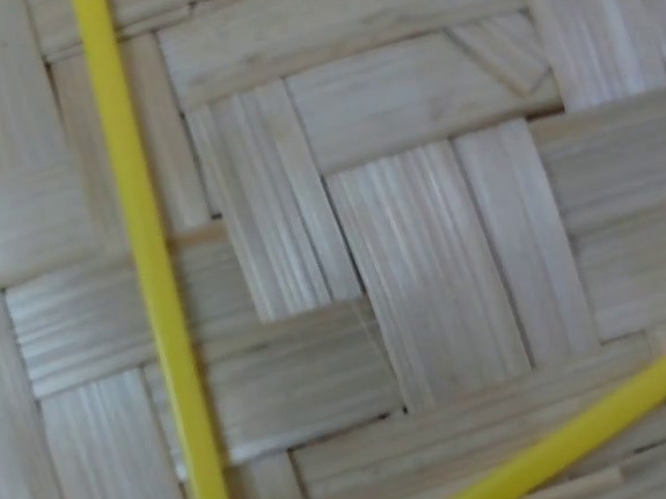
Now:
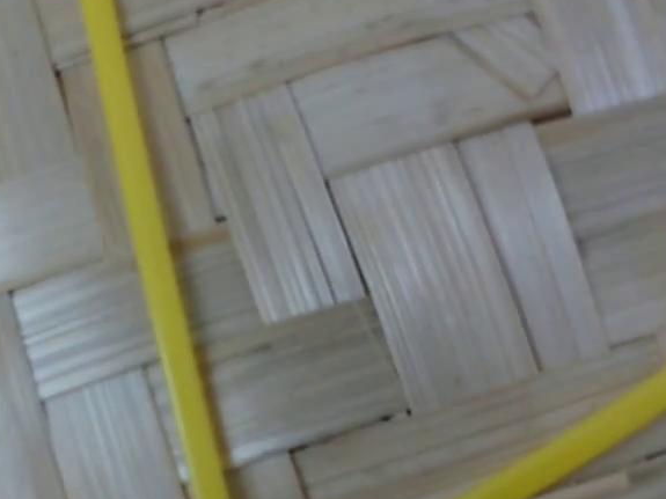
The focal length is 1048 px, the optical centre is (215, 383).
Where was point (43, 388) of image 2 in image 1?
[37, 387]
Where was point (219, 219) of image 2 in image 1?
[215, 216]
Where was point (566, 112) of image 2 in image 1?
[560, 109]
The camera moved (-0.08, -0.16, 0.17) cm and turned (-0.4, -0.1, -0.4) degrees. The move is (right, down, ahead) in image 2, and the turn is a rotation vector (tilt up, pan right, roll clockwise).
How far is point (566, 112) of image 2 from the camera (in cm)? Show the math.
In image 1: (560, 109)
Lens distortion: small
With the camera's turn undone = (560, 109) rotated by (0.4, 0.1, 0.4) degrees = (565, 103)
Parallax in y = 103 − 112 = -9 px, too small to triangulate
Estimated depth ≈ 12.5 cm
